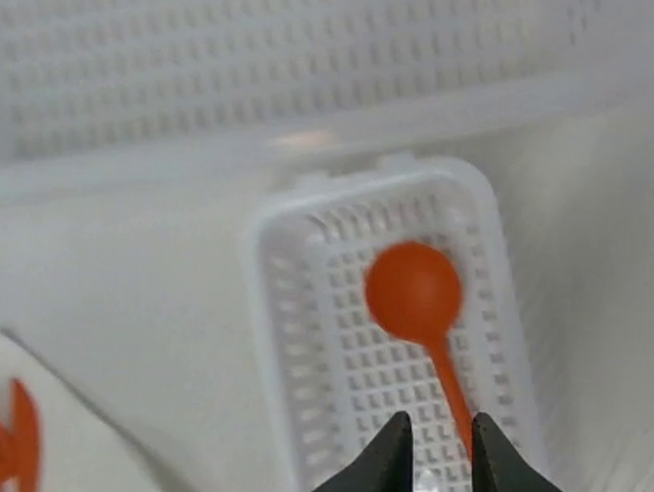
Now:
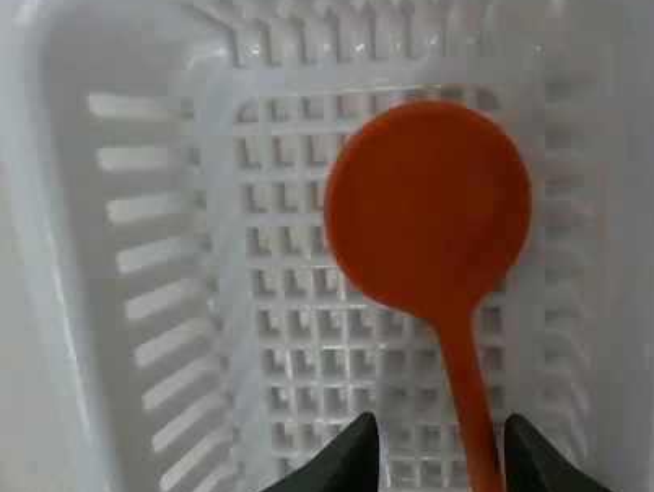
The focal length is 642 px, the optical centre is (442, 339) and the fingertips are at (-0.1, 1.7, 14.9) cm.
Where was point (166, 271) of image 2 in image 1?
[298, 337]
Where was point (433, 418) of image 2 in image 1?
[438, 398]
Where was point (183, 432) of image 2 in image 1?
[311, 419]
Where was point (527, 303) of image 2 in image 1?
[477, 332]
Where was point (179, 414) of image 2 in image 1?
[310, 409]
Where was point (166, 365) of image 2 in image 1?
[303, 383]
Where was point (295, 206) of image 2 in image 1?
[358, 301]
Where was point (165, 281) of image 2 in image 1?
[298, 342]
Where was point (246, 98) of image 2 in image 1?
[332, 255]
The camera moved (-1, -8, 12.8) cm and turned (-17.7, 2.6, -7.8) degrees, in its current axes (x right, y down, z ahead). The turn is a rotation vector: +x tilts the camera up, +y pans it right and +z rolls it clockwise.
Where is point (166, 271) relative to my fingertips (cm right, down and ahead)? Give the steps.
Same point in image 1: (298, 337)
Lens distortion: small
Corrected for the turn = (298, 337) rotated by (17.7, -2.6, 7.8) degrees = (274, 108)
Shift in y = 108 - 271 = -163 px
Pixels from centre = 108 - 339 = -231 px
Depth = (focal length * move down - pixels from centre * move ahead) / shift = (642 * (-8) - (-231) * 12.8) / (-163) = (-5136 - (-2956.8)) / (-163) = -2179.2 / (-163) = 13.4 cm
Right of the camera = (x - centre x) * depth / focal length = (166 - 442) * 13.4 / 642 = -5.8 cm
Down from the camera = (y - centre y) * depth / focal length = (271 - 339) * 13.4 / 642 = -1.4 cm
From the fingertips = (right, down, depth) - fingertips = (-5.8, -1.4, 13.4) - (-0.1, 1.7, 14.9) = (-5.7, -3.1, -1.5) cm
If I closed now, would that point be between the fingertips? no
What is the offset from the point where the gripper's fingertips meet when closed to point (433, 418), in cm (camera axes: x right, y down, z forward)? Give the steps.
Same point in image 1: (438, 398)
Lens distortion: small
Corrected for the turn = (438, 398) rotated by (17.7, -2.6, 7.8) degrees = (414, 195)
Shift in y = 195 - 418 = -223 px
Pixels from centre = 195 - 339 = -144 px
Depth = (focal length * move down - pixels from centre * move ahead) / shift = (642 * (-8) - (-144) * 12.8) / (-223) = (-5136 - (-1843.2)) / (-223) = -3292.8 / (-223) = 14.8 cm
Right of the camera = (x - centre x) * depth / focal length = (433 - 442) * 14.8 / 642 = -0.2 cm
Down from the camera = (y - centre y) * depth / focal length = (418 - 339) * 14.8 / 642 = 1.8 cm
From the fingertips = (right, down, depth) - fingertips = (-0.2, 1.8, 14.8) - (-0.1, 1.7, 14.9) = (-0.1, 0.1, -0.1) cm
If I closed now, would that point be between the fingertips? yes
